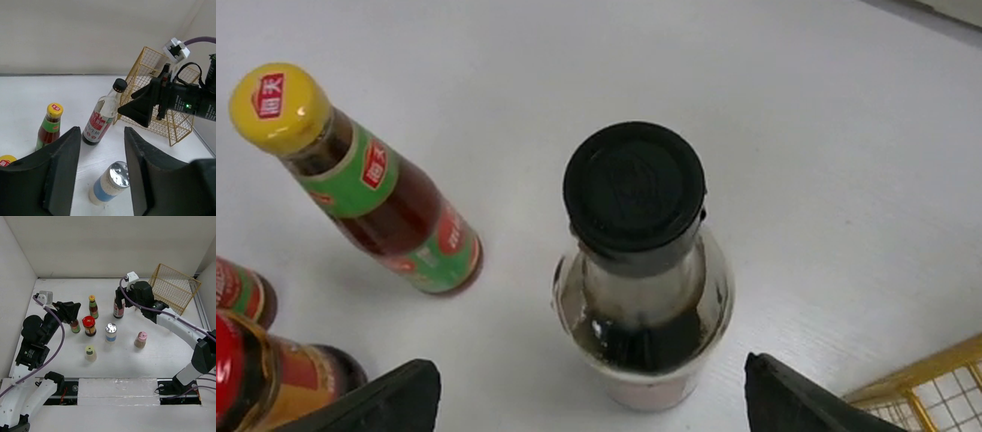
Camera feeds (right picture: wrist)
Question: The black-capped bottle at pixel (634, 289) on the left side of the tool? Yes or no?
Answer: No

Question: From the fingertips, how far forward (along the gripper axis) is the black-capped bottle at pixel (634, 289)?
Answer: 1.8 cm

